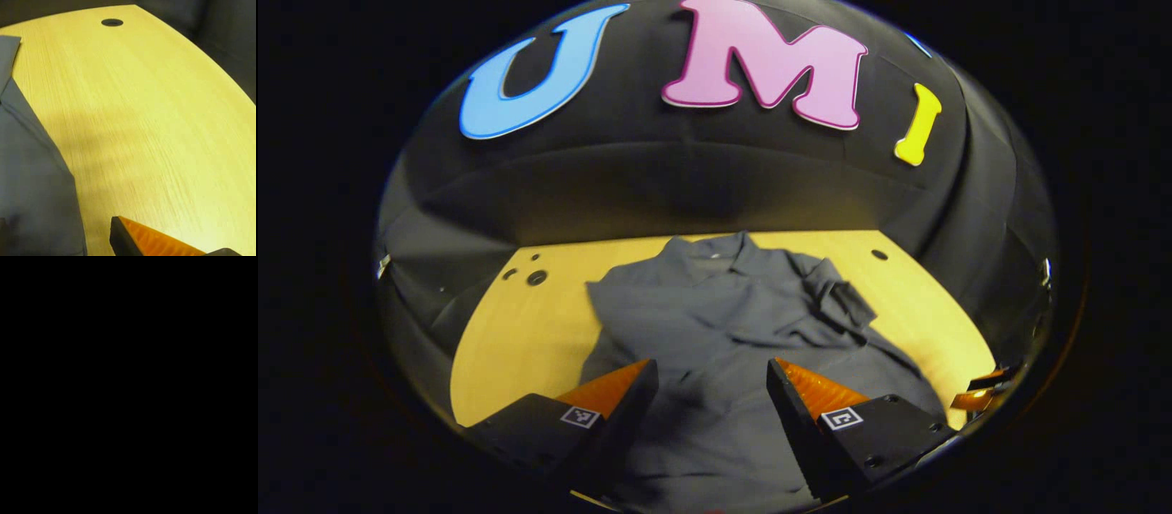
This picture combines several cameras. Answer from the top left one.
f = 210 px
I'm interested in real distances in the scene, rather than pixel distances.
The direct distance between the spot at pixel (70, 143) and the spot at pixel (32, 202) works out to 0.095 m.
The direct distance between the spot at pixel (194, 150) and the spot at pixel (13, 116) works out to 0.255 m.
The direct distance between the spot at pixel (163, 249) and the spot at pixel (135, 4) works out to 0.720 m.
The spot at pixel (70, 143) appears at a camera distance of 0.251 m.
Between the spot at pixel (140, 142) and the spot at pixel (135, 4), the greater distance from the camera belongs to the spot at pixel (135, 4).
